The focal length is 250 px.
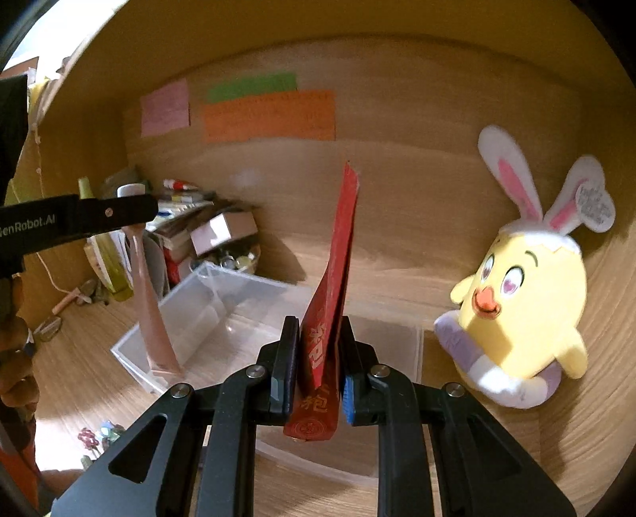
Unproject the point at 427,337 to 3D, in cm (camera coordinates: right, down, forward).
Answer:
(14.6, 9.3, 28.1)

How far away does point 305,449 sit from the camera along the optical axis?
6.81 inches

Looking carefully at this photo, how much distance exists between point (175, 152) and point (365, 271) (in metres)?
0.38

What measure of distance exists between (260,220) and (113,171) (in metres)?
0.38

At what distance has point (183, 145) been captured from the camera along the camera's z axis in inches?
13.22

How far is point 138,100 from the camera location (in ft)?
1.01

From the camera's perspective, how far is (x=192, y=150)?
0.34 metres

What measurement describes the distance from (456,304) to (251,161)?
1.171ft

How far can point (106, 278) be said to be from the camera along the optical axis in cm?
30.4

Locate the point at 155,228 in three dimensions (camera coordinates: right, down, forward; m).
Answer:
(-0.198, -0.045, 0.260)

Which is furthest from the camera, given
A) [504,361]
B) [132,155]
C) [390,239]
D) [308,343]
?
[132,155]

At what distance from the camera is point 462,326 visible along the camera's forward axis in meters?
0.21

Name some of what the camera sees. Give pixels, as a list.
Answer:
- red packet (336, 278)
- wooden table (80, 338)

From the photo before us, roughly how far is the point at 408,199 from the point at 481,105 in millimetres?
151

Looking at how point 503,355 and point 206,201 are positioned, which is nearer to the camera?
point 503,355

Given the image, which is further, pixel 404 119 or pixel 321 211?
pixel 321 211

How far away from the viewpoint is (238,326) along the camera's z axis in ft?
0.99

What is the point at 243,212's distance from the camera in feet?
1.12
